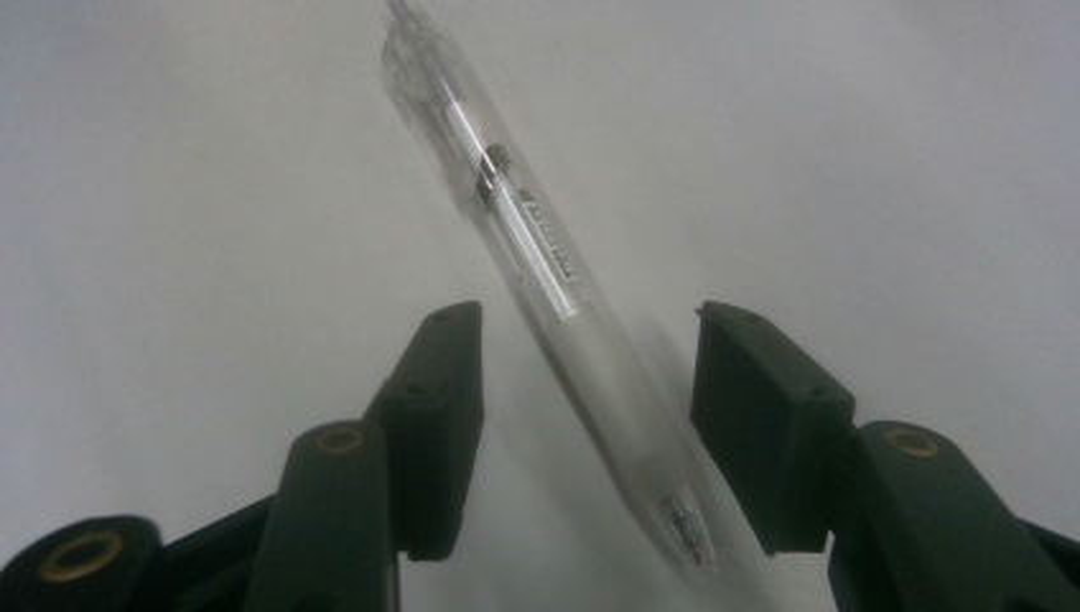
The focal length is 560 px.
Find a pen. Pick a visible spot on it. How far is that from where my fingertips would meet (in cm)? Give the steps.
Where the fingertips would meet: pixel (583, 338), depth: about 11.2 cm
Pen: pixel (434, 87), depth: about 13.9 cm
Ahead = object depth - fingertip depth = 13.9 - 11.2 = 2.7 cm
Right of the fingertips: about -3.5 cm
Down from the fingertips: about -6.1 cm
Straight-line distance = sqrt(ahead^2 + right^2 + down^2) = sqrt(2.7^2 + (-3.5)^2 + (-6.1)^2) = 7.5 cm
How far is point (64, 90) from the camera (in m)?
0.144
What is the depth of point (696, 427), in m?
0.111
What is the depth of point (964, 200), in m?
0.127
